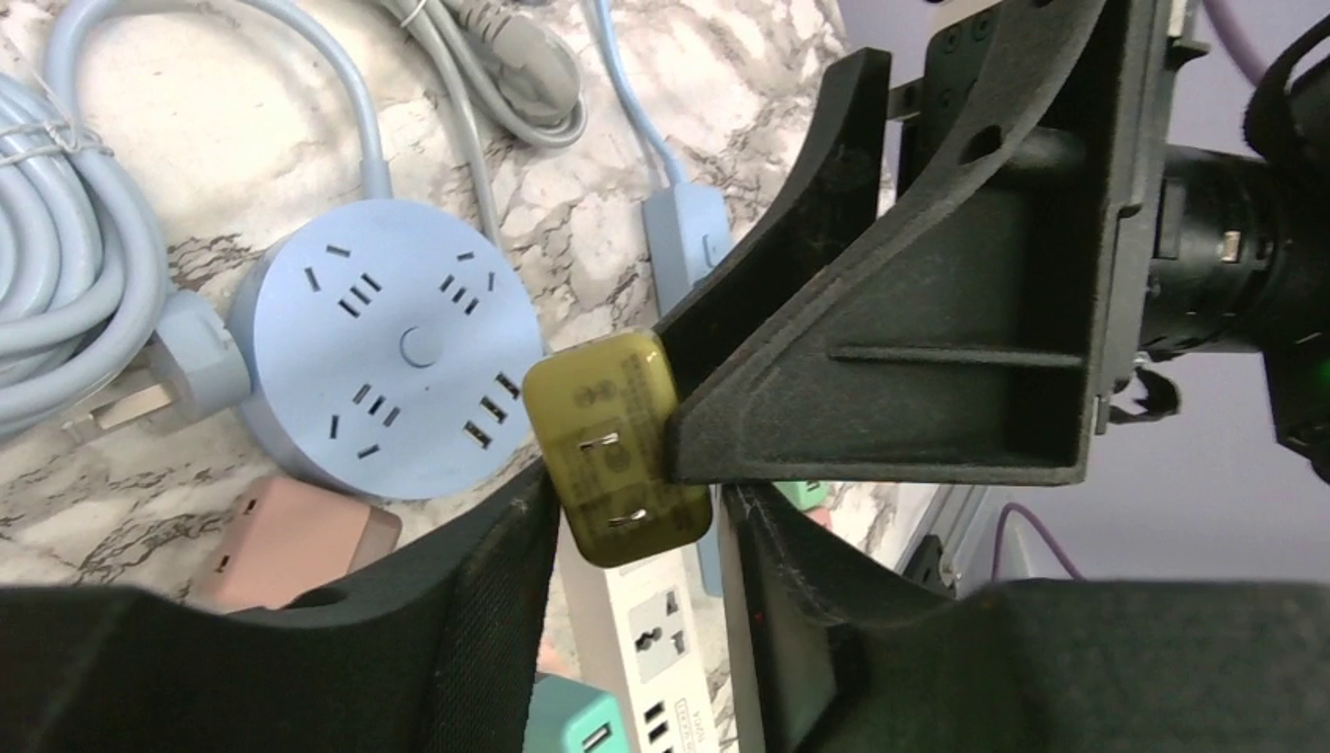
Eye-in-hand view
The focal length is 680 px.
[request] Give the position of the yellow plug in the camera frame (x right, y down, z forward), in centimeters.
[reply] -1.3, 0.1, 12.2
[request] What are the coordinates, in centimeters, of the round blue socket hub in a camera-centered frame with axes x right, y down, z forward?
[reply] -9.9, -1.9, 23.3
